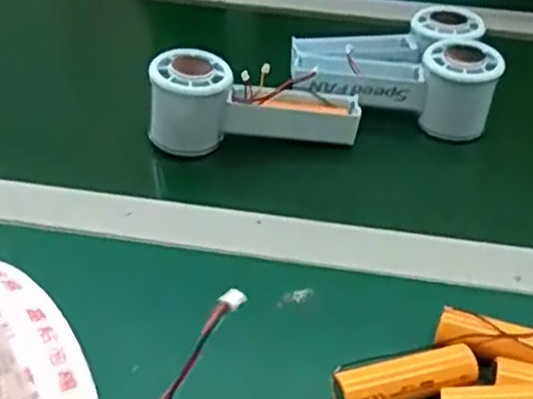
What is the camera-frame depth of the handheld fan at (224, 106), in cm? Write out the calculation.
Edge pixels: (150, 106), (360, 106)
Real size across the view ≈ 15.3 cm
Size in the image = 360 − 150 = 210 px
Focal length ≈ 730 px
Depth = focal length × real size ÷ size in the image = 730 × 15.3 ÷ 210 = 53.2 cm
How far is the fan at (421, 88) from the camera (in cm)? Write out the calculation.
Edge pixels: (290, 73), (503, 73)
Real size across the view ≈ 16.1 cm
Size in the image = 503 − 290 = 213 px
Depth = focal length × real size ÷ size in the image = 730 × 16.1 ÷ 213 = 55.2 cm
